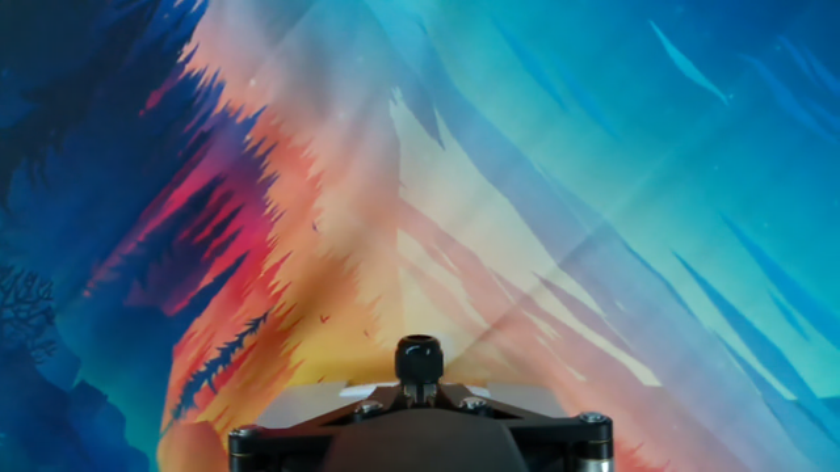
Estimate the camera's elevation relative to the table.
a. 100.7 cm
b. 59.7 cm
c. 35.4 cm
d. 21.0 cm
c
